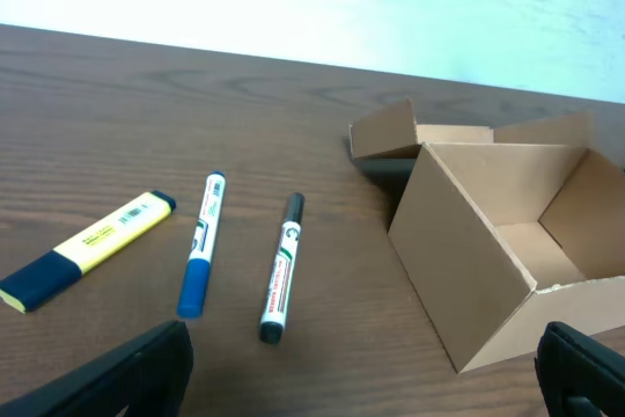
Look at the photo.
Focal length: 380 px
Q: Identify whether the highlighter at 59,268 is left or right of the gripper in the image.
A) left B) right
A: A
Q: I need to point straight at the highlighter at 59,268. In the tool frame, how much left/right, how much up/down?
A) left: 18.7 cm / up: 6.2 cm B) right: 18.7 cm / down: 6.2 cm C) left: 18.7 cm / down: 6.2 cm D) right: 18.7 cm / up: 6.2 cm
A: C
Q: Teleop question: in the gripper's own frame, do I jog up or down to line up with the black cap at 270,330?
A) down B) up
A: A
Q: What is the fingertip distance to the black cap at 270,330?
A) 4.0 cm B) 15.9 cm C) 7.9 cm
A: B
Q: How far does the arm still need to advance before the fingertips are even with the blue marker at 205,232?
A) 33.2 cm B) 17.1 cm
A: B
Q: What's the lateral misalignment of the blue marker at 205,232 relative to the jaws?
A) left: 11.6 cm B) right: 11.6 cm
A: A
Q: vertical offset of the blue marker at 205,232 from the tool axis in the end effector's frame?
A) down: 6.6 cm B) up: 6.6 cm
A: A
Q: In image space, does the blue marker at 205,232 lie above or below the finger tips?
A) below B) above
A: B
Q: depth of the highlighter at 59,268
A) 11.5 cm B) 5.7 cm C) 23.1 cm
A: C
